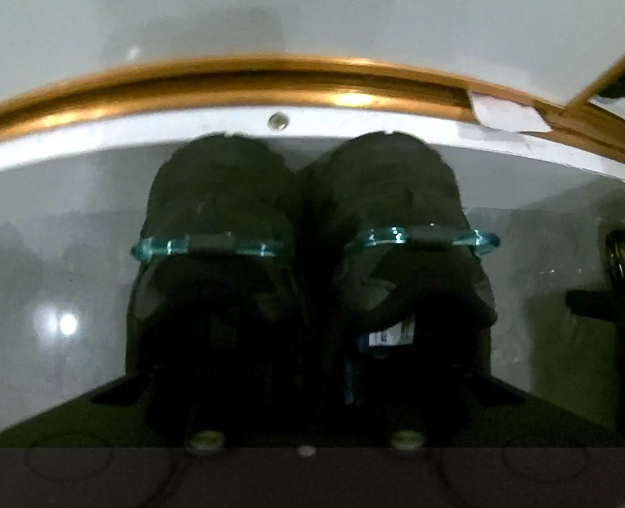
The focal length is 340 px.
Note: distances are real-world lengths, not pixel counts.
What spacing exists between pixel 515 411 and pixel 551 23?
0.668 feet

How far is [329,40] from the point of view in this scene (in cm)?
16.2

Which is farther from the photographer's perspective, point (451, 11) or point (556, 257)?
point (556, 257)

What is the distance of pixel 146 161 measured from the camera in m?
0.207

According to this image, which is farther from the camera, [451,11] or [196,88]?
[196,88]

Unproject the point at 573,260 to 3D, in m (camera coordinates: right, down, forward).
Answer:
(0.321, 0.005, 0.328)

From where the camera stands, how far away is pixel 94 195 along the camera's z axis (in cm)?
24.6

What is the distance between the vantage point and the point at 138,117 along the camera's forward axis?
0.179 metres

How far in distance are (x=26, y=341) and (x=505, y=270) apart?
0.495 m

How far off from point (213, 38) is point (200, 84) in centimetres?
3.6

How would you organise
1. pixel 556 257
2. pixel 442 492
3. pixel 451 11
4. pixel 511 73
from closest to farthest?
pixel 442 492
pixel 451 11
pixel 511 73
pixel 556 257

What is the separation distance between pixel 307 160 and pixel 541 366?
12.76 inches

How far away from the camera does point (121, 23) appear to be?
0.401ft

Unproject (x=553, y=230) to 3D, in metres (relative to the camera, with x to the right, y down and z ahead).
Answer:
(0.286, -0.031, 0.332)

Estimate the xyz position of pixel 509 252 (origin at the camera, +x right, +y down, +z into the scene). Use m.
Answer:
(0.207, -0.003, 0.317)

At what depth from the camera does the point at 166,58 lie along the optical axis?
15.7cm

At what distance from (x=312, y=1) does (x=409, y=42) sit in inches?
2.48

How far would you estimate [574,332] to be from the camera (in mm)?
311

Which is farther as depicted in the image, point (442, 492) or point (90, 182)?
point (90, 182)

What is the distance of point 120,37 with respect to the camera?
0.433 ft

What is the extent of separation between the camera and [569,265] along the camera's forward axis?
32.6cm

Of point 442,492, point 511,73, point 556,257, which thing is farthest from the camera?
point 556,257

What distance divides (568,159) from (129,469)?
33.5 cm
